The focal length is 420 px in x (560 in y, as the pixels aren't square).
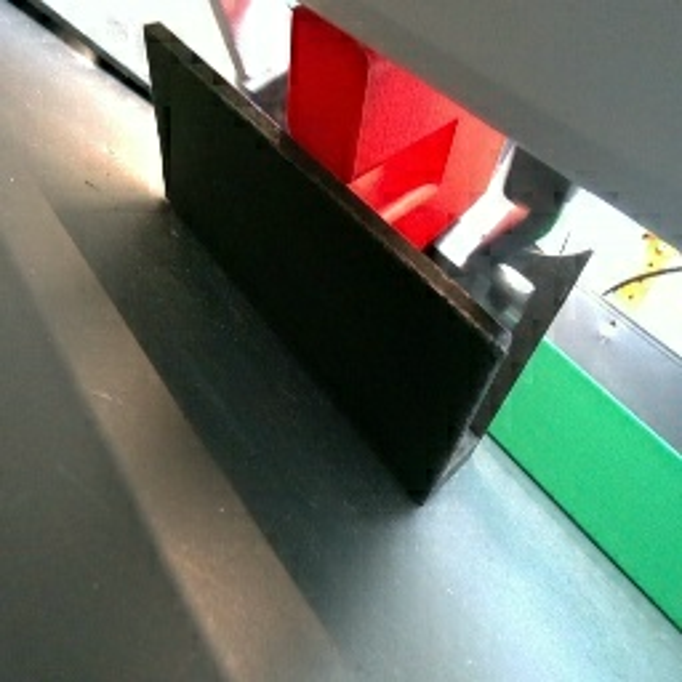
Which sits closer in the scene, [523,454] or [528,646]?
[528,646]

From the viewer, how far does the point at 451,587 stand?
0.279 feet

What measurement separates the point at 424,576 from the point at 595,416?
173mm

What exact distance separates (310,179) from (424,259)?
29 mm

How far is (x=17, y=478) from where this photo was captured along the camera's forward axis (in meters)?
0.043

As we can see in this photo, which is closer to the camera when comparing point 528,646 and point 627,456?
point 528,646

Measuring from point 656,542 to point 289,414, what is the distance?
0.203m

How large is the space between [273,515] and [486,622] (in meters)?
0.050

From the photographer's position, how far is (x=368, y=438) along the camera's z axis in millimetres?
107

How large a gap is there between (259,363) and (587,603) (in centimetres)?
12.1

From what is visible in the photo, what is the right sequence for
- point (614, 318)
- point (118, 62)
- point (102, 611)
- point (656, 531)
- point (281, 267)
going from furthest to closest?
point (614, 318)
point (118, 62)
point (656, 531)
point (281, 267)
point (102, 611)

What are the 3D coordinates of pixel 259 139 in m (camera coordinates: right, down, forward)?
(-0.018, -0.036, 0.100)

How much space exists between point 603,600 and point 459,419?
111mm

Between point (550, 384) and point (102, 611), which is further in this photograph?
point (550, 384)

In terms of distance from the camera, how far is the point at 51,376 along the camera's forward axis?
56 millimetres

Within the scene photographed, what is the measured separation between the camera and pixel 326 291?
0.328 ft

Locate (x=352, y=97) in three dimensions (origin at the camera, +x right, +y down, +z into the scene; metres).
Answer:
(0.004, -0.041, 0.093)

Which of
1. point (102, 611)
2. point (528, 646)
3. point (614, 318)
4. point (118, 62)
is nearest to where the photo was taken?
point (102, 611)

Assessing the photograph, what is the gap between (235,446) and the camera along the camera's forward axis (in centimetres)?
7.2

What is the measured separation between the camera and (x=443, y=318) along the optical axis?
78 millimetres

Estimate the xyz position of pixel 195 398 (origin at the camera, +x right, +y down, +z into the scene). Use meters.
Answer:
(-0.025, 0.008, 0.075)

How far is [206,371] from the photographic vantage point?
8.4 centimetres

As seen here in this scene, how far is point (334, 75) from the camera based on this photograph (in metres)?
0.094
